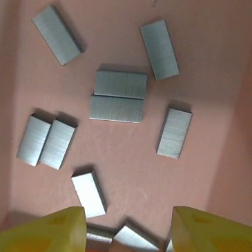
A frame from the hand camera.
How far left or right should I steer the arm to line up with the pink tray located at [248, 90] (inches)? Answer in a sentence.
Measured left/right from the fingertips, the pink tray located at [248, 90] sits 2.4in right.
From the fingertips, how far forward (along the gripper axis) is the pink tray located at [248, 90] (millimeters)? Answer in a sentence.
The forward offset of the pink tray located at [248, 90] from the gripper's fingertips along the gripper's pointing direction is 60mm.
